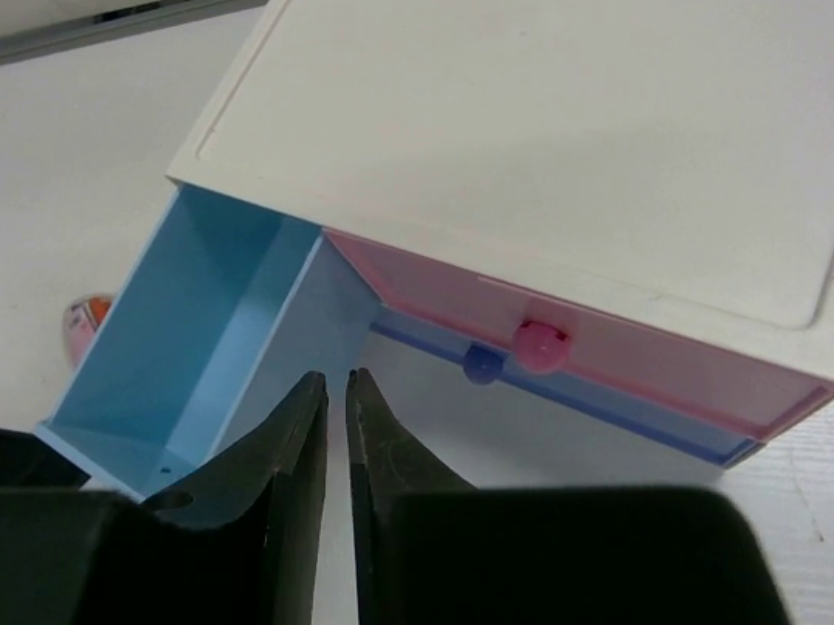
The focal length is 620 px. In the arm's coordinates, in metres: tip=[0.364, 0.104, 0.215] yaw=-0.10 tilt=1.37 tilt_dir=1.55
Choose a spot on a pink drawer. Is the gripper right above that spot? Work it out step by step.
Pink drawer: at (754, 399)
Spot straight below the gripper: (379, 417)
Offset right in the image ≈ 0.100 m
Offset up in the image ≈ 0.004 m
Image right, in the arm's axes = (cos(yaw), sin(yaw)) = (cos(-0.10), sin(-0.10)) = (0.995, -0.100)
Image up, in the arm's axes = (-sin(yaw), cos(yaw)) = (0.100, 0.995)
Move = offset right × image right + offset up × image up = 0.100 × (0.995, -0.100) + 0.004 × (0.100, 0.995) = (0.100, -0.006) m
Goal = tip + move = (0.364, 0.104) + (0.100, -0.006) = (0.464, 0.098) m
Length of the move = √(0.100² + (-0.006)²) = 0.100 m
Lined up (within 0.02 m)? 0.100 ≥ 0.02, so no
